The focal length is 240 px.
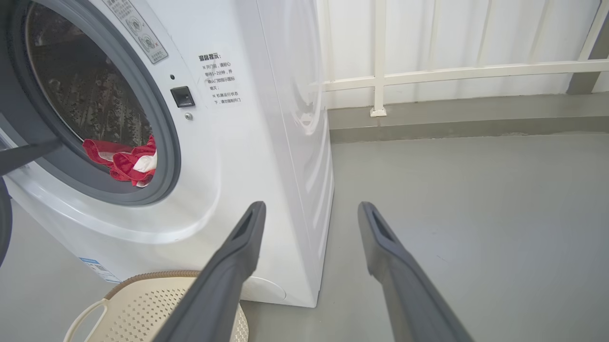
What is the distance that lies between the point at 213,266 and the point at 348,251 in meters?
0.530

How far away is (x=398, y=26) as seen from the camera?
790mm

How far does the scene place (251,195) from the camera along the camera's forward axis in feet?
0.935

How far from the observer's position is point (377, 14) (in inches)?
29.26

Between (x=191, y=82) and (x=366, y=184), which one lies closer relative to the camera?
(x=191, y=82)

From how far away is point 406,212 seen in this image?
0.625 meters

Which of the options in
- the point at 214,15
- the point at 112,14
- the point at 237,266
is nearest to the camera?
the point at 237,266

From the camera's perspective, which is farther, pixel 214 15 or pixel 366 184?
pixel 366 184

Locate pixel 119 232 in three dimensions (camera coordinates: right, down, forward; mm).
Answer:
(-341, 115, 417)

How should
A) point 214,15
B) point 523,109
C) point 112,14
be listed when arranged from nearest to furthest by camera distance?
point 214,15 → point 112,14 → point 523,109

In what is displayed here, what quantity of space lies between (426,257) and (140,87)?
592mm

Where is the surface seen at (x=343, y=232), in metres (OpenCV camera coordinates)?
(0.101, 0.160, 0.600)

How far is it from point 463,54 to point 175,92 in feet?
3.184

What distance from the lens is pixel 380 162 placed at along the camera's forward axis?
82.4 cm

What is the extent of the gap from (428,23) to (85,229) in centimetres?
109.8

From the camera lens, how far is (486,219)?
0.561 m

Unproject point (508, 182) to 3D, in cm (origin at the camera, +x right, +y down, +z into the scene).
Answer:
(58.8, 3.3, 64.8)

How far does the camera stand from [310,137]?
39.9 cm

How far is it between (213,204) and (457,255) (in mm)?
515

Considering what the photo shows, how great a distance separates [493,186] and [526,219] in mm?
126

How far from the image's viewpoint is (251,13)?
197mm

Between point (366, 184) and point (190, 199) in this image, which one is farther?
point (366, 184)

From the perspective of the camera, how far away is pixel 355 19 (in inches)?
30.87
